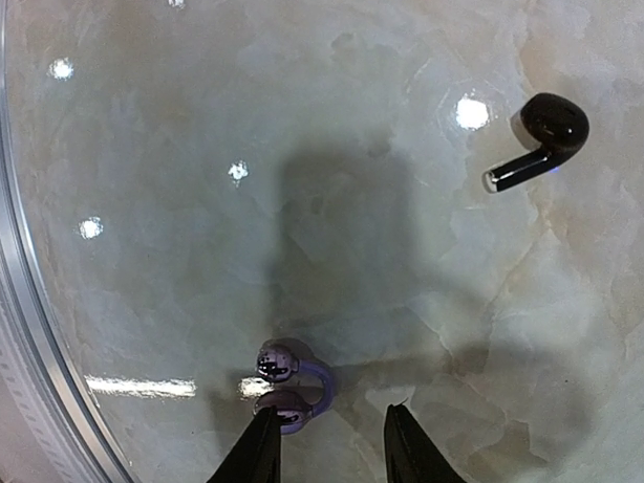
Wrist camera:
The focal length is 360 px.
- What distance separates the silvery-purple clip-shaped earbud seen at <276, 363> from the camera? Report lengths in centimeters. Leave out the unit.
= 10.5
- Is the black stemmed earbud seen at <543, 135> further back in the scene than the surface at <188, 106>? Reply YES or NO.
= NO
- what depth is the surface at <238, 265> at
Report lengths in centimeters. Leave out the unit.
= 11.0
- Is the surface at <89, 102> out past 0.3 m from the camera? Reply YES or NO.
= NO
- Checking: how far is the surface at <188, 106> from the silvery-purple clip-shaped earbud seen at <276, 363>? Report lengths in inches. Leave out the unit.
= 3.3
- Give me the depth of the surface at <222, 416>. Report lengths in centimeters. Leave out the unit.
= 12.7
